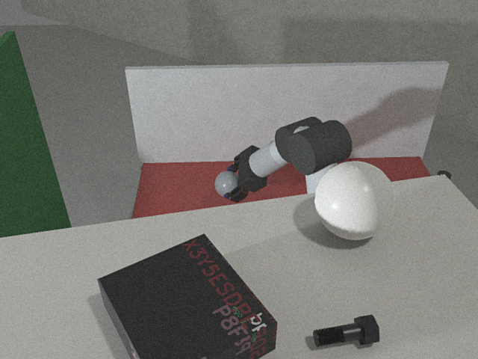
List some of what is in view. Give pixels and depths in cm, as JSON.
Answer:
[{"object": "bolt", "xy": [349, 332], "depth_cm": 27.7}, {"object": "ball", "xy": [225, 182], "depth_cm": 116.1}]

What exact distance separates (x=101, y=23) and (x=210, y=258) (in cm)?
447.0

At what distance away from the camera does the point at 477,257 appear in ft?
1.116

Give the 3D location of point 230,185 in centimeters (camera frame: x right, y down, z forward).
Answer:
(-2.1, 1.4, 116.1)

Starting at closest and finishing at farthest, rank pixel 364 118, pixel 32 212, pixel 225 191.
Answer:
pixel 225 191 < pixel 32 212 < pixel 364 118

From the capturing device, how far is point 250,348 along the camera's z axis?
26.5cm

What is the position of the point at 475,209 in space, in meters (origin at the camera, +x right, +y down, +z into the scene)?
(0.189, 0.024, 0.382)

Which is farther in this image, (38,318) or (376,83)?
(376,83)

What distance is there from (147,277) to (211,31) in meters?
3.595

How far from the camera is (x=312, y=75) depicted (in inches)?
52.36

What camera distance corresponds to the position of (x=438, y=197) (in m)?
0.393

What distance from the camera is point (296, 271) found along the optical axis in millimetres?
330

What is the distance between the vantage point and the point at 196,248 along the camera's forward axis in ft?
1.015

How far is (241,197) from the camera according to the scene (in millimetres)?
1120

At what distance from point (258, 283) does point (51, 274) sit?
142mm

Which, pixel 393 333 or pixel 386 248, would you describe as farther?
pixel 386 248

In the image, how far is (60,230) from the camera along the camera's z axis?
36.2cm

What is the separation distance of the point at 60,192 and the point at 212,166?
1.686 ft
